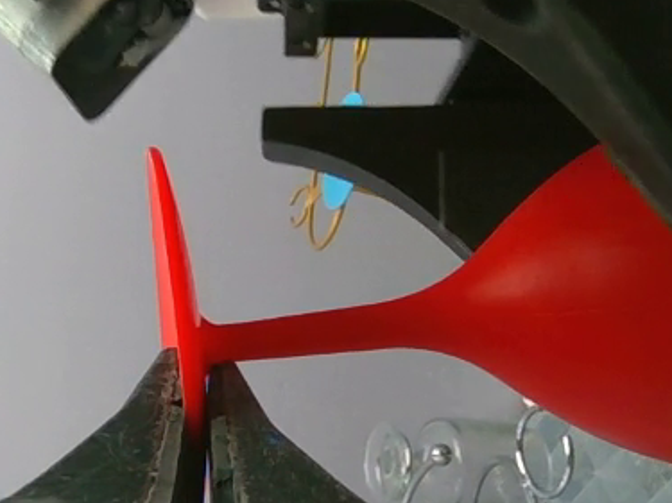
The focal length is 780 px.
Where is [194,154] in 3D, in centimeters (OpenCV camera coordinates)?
(-14.8, -10.0, 79.3)

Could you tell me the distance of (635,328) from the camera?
0.141 metres

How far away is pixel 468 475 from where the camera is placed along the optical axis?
1.728 feet

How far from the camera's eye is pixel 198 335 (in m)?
0.123

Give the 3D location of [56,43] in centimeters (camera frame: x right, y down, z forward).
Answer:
(-6.1, -4.5, 16.3)

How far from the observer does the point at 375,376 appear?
79.4 cm

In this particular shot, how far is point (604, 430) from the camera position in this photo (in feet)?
0.513

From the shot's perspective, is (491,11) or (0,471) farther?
(0,471)

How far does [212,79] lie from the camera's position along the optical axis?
2.709 feet

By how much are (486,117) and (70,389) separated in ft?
1.863

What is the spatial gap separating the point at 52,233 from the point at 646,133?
675mm

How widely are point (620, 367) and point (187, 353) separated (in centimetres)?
7.7

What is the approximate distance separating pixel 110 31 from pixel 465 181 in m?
0.096

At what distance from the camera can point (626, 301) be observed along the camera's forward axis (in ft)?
0.461

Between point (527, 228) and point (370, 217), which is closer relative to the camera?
point (527, 228)

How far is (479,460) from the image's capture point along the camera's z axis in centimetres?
53.1

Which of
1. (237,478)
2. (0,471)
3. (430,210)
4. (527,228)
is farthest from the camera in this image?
(0,471)

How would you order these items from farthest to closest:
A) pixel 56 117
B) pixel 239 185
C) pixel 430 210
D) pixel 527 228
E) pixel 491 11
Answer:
pixel 239 185 > pixel 56 117 > pixel 430 210 > pixel 527 228 > pixel 491 11

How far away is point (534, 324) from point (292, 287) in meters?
0.651

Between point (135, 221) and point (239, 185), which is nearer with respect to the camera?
point (135, 221)

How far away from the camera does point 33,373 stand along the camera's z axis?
2.195 feet

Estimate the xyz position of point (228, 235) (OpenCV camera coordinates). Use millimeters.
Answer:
(-111, -16, 782)

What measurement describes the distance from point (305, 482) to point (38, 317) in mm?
658
